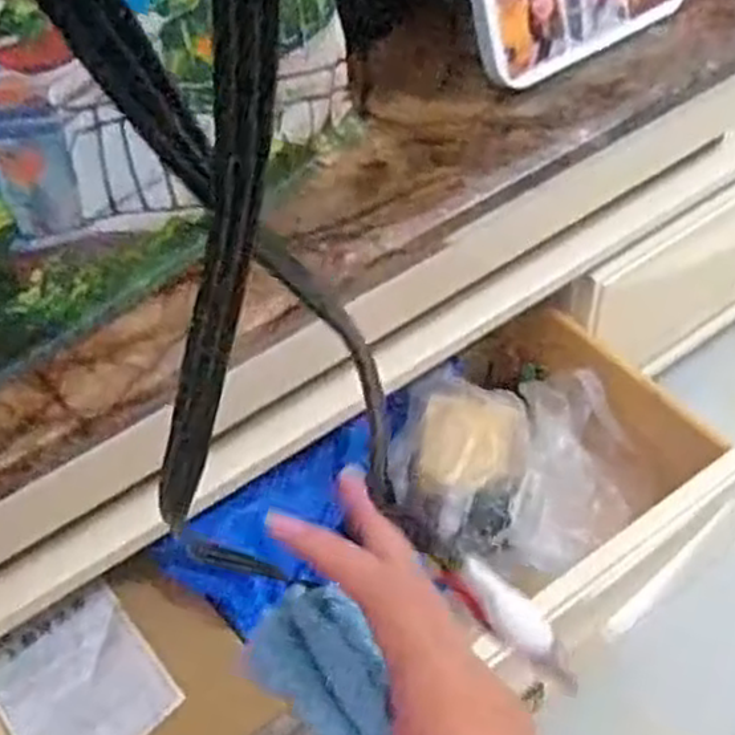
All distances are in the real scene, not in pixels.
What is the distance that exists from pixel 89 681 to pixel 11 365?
0.223 metres

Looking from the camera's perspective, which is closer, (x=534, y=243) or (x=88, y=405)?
(x=88, y=405)

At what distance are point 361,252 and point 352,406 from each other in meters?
0.123

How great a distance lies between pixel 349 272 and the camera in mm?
590

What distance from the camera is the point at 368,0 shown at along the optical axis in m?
0.722

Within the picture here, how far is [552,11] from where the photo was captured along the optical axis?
0.685 m

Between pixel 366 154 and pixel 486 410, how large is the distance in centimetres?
20.4

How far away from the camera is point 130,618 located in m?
0.639

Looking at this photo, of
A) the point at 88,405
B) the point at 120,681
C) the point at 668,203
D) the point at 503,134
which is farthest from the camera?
the point at 668,203

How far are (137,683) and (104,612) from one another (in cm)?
6.1

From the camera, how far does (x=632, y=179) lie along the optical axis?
29.50 inches

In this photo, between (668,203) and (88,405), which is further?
(668,203)

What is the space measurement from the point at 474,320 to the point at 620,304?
0.159m

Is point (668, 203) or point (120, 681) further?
point (668, 203)

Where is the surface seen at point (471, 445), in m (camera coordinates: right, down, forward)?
(0.078, 0.059, 0.702)

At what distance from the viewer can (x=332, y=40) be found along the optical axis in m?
0.619

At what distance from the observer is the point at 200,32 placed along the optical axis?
0.524m

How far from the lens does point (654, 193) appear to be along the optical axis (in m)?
0.777

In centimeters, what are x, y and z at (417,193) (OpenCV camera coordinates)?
(3.3, -10.9, 61.9)

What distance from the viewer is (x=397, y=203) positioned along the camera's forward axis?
0.612 meters

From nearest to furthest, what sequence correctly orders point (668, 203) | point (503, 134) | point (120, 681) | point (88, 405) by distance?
1. point (88, 405)
2. point (120, 681)
3. point (503, 134)
4. point (668, 203)

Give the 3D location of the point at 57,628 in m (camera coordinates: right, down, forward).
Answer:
(-0.210, 0.179, 0.644)

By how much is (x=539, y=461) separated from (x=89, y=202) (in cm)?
37.1
